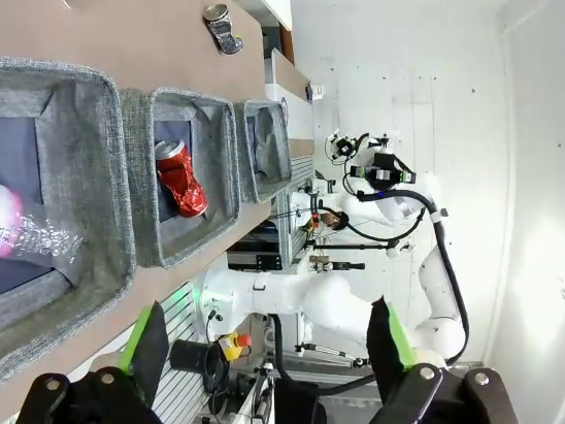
Prompt: What would the crushed red can at x=175, y=172 measure tip to tip?
Response: ~5.1 inches.

Prompt: Planning a pinch grasp: is the crushed red can at x=175, y=172 narrower than the 3 inches finger gap? Answer yes or no.
Response: Yes.

Prompt: The crushed red can at x=175, y=172 — depth?
Response: ~21.4 inches.

